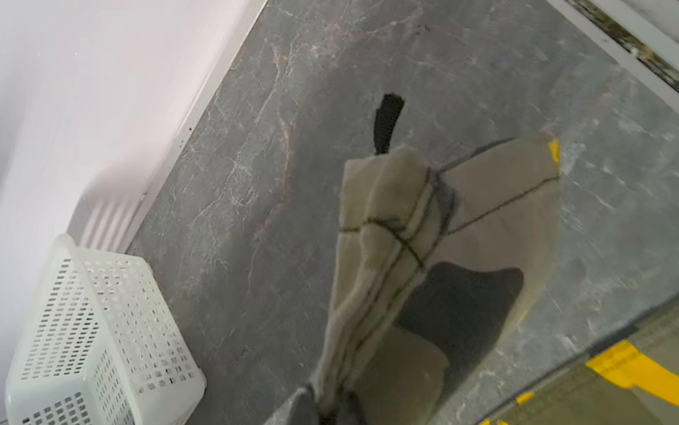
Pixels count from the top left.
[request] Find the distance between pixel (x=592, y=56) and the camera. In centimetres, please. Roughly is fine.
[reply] 28 cm.
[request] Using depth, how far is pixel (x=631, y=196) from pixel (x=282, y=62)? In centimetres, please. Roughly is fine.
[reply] 31 cm.
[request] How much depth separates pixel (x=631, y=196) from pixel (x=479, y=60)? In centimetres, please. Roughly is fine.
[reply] 4 cm.
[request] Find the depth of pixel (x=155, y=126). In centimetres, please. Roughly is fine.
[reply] 55 cm.
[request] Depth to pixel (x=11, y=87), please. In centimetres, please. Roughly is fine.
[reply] 41 cm.
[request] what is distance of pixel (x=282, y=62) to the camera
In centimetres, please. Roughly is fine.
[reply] 43 cm.
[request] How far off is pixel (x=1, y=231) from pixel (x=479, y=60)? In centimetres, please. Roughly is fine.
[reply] 57 cm.
